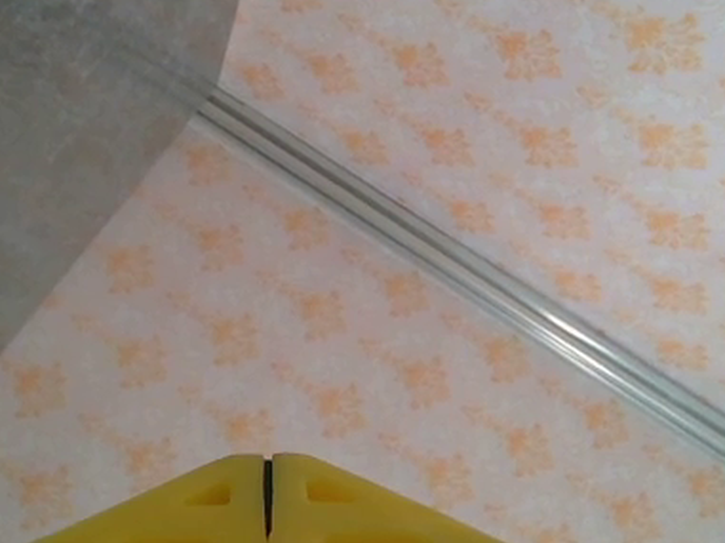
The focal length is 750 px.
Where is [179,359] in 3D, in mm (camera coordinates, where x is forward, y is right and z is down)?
(707, -175, 84)

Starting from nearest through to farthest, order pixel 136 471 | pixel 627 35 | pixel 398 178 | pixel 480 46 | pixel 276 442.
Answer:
pixel 627 35, pixel 480 46, pixel 136 471, pixel 276 442, pixel 398 178

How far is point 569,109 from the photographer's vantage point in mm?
592

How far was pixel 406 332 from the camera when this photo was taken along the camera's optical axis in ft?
2.590

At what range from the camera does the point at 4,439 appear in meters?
0.631

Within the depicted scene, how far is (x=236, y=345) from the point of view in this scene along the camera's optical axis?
0.729 m

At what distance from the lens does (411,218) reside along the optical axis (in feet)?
2.631

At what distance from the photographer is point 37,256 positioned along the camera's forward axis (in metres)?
0.527

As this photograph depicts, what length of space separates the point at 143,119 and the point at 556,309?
47.4 cm

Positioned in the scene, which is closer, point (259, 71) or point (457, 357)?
point (259, 71)

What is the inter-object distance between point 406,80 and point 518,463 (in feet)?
1.296

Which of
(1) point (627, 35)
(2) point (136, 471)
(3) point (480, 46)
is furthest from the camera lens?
(2) point (136, 471)

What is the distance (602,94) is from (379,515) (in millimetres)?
541

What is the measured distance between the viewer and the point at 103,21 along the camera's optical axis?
15.24 inches

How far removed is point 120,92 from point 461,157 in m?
0.334

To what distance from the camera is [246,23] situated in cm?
67.5

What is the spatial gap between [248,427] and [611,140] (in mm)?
402

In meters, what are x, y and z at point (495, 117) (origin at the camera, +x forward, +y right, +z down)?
(0.637, 0.110, -0.129)

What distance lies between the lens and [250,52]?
711mm

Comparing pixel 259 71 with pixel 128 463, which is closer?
pixel 128 463

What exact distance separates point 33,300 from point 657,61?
1.635ft

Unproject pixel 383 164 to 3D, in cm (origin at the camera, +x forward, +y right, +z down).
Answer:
(76.5, 2.0, -10.8)

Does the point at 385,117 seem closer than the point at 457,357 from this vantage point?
Yes
